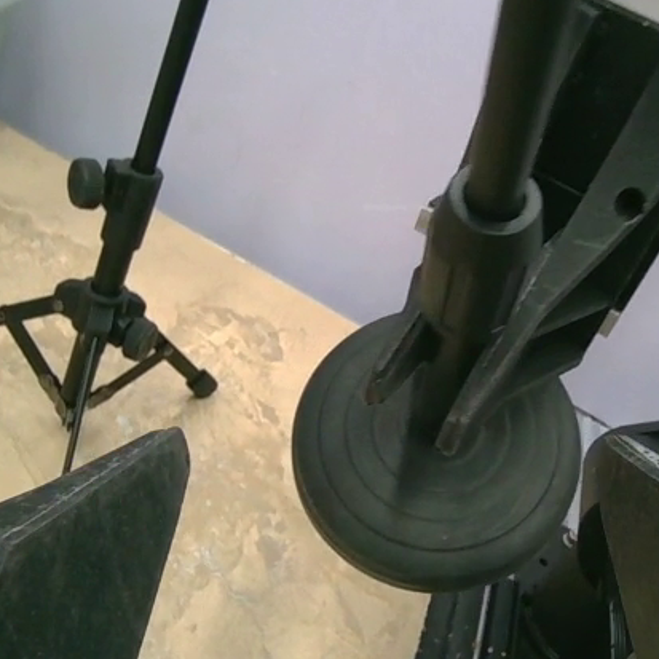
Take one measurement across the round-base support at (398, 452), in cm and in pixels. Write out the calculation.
True span ≈ 10.2 cm
Endpoints: (297, 412), (564, 518)
Span in the image = √((564 − 297)² + (518 − 412)²) = 287 px
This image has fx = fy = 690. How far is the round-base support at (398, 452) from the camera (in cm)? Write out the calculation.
Depth = focal length × true span ÷ span in the image = 690 × 10.2 ÷ 287 = 24.5 cm
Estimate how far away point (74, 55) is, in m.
0.637
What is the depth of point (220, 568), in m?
0.353
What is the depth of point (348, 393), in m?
0.244
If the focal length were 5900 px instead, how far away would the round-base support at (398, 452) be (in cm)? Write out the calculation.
Depth = focal length × true span ÷ span in the image = 5900 × 10.2 ÷ 287 = 209.7 cm
